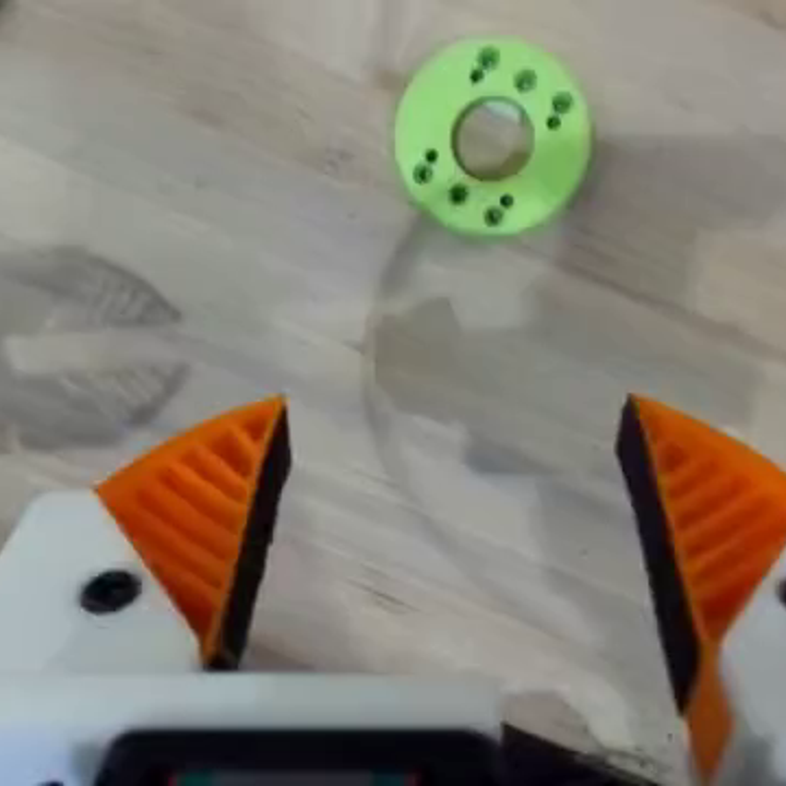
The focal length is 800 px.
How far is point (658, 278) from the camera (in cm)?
38.7
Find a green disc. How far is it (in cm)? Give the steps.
Position in the image: (485, 68)
Endpoints: (396, 137), (590, 137)
Span in the image = 590 - 396 = 194 px
True span ≈ 8.7 cm
Depth = focal length × true span / span in the image = 800 × 8.7 / 194 = 35.9 cm
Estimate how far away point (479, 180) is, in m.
0.37
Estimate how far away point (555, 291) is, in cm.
39.2
